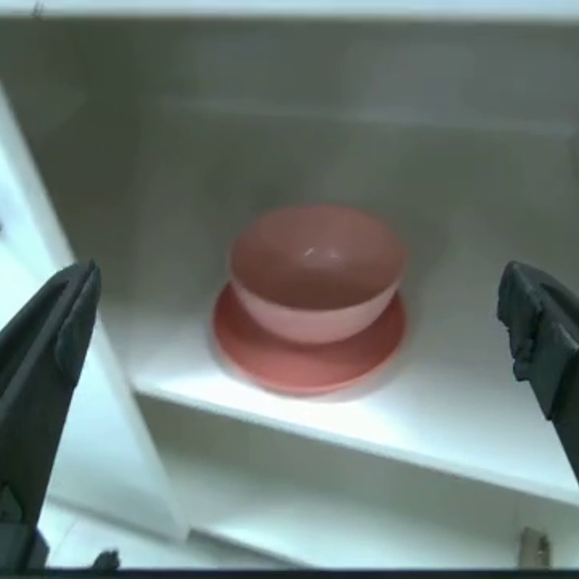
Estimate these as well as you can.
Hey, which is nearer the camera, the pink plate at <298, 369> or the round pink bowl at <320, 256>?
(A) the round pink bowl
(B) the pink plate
B
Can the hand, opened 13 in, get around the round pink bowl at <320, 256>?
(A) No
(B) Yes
B
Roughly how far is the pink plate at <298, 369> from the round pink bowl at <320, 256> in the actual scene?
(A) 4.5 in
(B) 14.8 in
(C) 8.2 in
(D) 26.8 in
A
